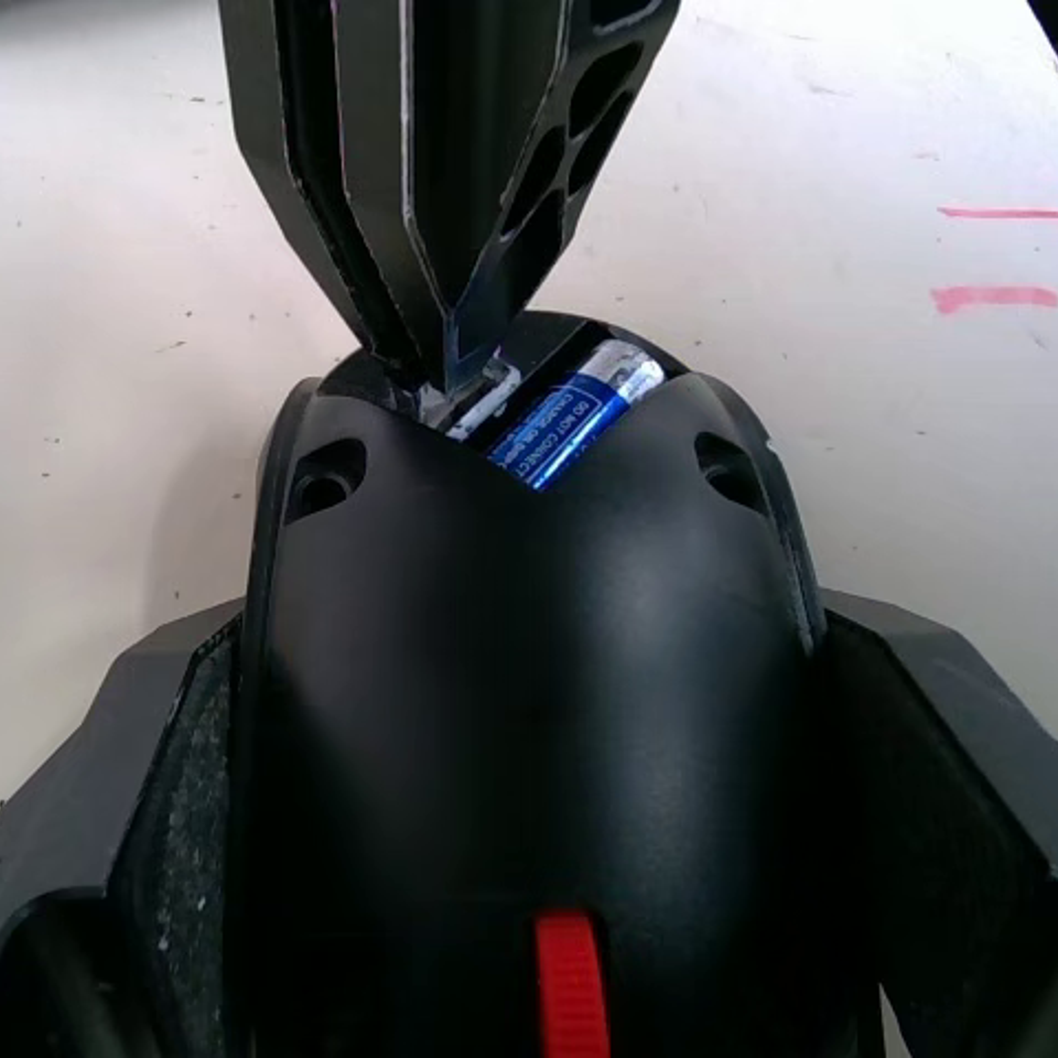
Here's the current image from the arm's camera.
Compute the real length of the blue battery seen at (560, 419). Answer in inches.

0.8 in

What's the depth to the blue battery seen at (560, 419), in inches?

3.9 in

